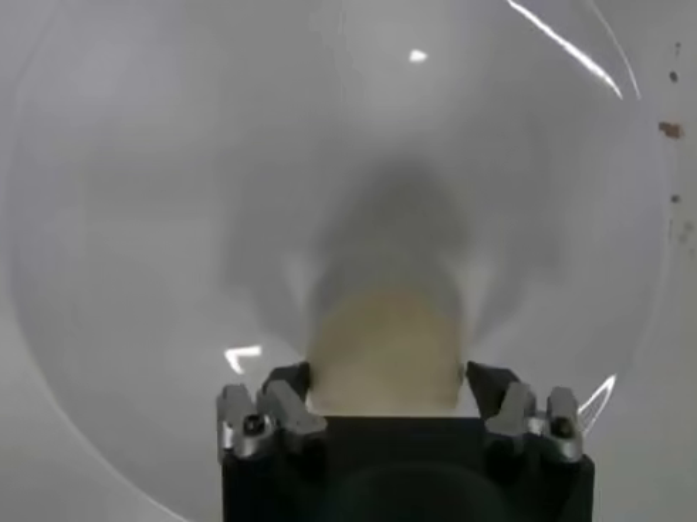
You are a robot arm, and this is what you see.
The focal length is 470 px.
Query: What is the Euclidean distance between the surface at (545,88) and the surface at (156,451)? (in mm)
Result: approx. 268 mm
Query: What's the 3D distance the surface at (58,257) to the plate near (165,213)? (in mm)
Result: approx. 54 mm
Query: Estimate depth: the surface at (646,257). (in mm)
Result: approx. 235 mm
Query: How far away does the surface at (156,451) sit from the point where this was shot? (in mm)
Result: approx. 238 mm
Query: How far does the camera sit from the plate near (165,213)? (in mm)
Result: approx. 232 mm
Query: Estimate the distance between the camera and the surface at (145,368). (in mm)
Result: approx. 236 mm
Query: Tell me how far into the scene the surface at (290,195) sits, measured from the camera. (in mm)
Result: approx. 236 mm
